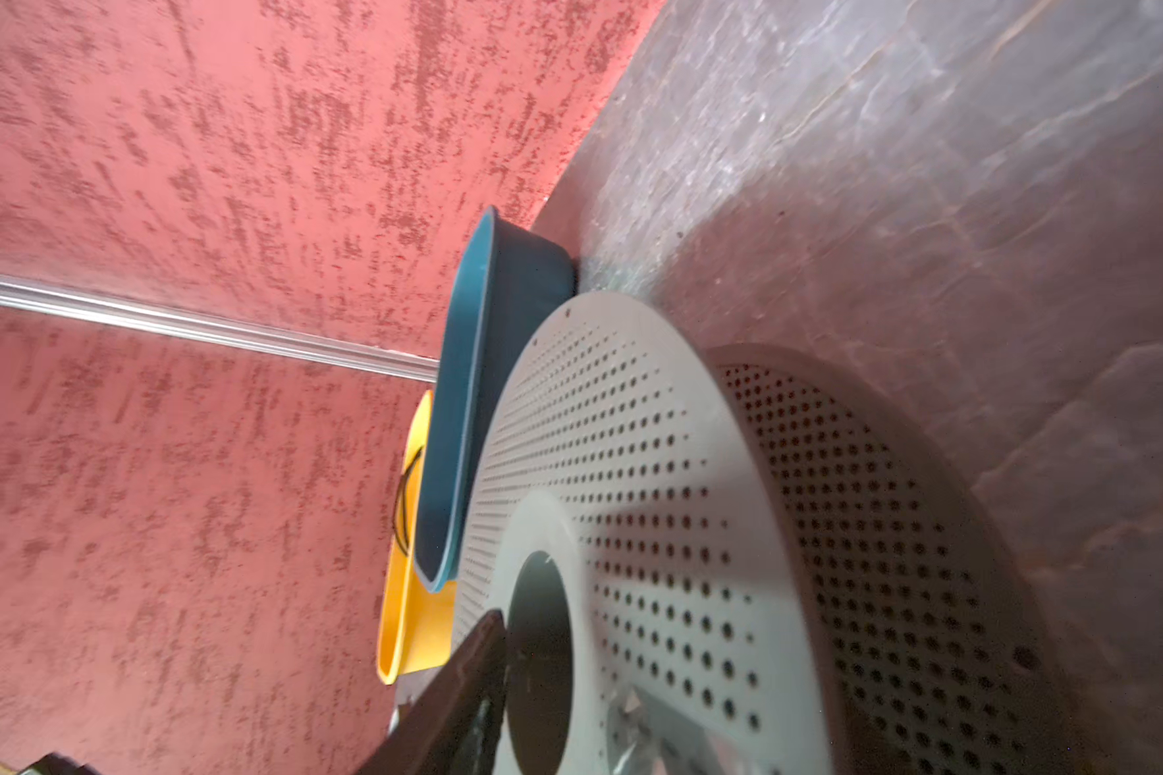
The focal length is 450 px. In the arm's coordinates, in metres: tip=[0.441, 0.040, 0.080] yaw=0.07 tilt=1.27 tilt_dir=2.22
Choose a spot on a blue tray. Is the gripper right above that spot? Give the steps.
Blue tray: at (515, 275)
Spot straight below the gripper: (619, 637)
Offset right in the picture ~ -0.139 m
Offset up in the picture ~ 0.190 m
Picture right, in the arm's axes = (cos(yaw), sin(yaw)) = (cos(0.07), sin(0.07)) = (0.998, 0.070)
Picture up, in the arm's axes = (-sin(yaw), cos(yaw)) = (-0.070, 0.998)
Move = offset right * picture right + offset up * picture up = -0.139 * (0.998, 0.070) + 0.190 * (-0.070, 0.998) = (-0.152, 0.180) m
New position = tip + move = (0.441, 0.040) + (-0.152, 0.180) = (0.289, 0.220) m
Length of the move = sqrt((-0.152)**2 + 0.180**2) = 0.236 m
Lined up (within 0.02 m)? 0.236 >= 0.02, so no
